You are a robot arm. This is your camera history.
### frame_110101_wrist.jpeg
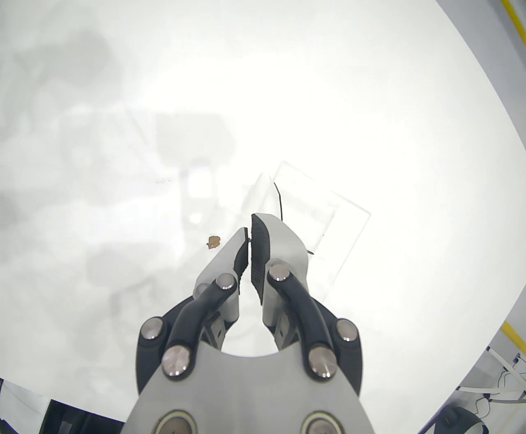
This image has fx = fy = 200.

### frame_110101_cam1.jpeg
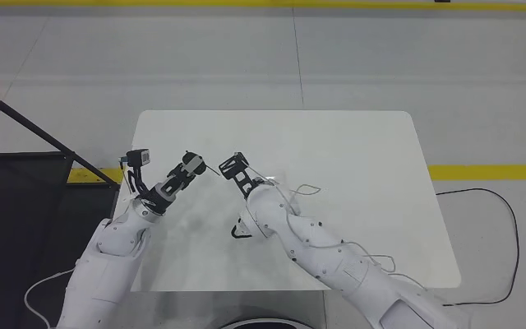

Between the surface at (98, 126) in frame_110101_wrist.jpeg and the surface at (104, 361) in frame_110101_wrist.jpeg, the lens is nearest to the surface at (98, 126) in frame_110101_wrist.jpeg.
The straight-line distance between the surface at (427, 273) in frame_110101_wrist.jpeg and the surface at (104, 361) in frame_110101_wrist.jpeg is 404mm.
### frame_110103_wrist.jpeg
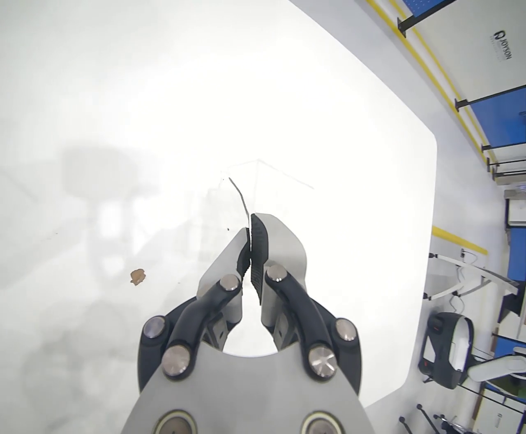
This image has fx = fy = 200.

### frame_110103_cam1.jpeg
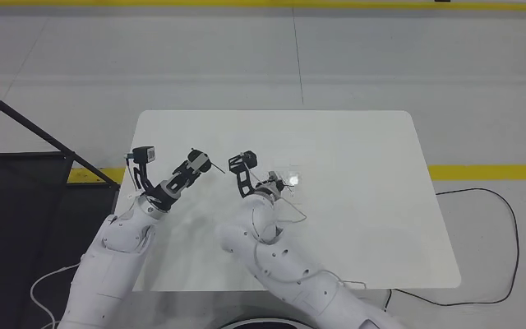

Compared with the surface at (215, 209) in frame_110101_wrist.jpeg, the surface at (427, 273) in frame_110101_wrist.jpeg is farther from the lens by 77mm.
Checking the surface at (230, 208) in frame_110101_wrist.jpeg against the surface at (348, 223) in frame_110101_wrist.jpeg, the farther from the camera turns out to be the surface at (348, 223) in frame_110101_wrist.jpeg.
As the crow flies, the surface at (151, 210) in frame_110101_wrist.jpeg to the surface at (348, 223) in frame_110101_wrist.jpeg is 205mm.
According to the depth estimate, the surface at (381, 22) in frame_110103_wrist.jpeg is 1521mm from the camera.
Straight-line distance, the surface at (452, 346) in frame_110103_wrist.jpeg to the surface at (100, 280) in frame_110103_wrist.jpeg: 2488mm.
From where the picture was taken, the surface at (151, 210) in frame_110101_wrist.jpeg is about 178mm away.
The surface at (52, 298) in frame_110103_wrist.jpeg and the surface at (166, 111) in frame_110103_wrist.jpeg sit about 181mm from each other.
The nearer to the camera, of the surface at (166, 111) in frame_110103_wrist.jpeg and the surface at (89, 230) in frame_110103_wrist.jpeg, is the surface at (89, 230) in frame_110103_wrist.jpeg.
